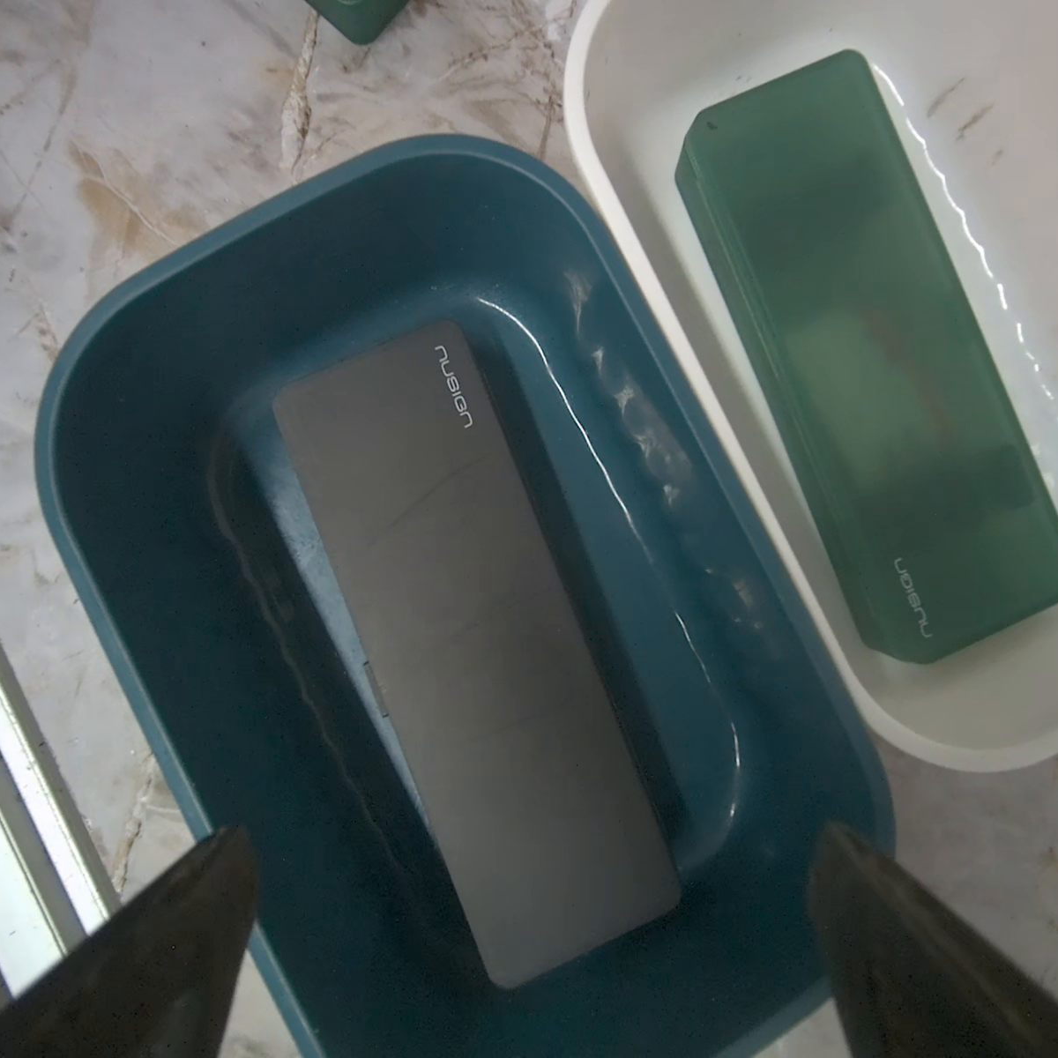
1. Where along the depth axis is the green case located at (875, 367), counting from the camera in inches? Leave out the unit.
8.3
2. 2 in wide hole, the black case located at (480, 642) pass or not
(yes/no)
no
3. How long is the black case located at (480, 642) in actual size in inches? Leave out the unit.
7.7
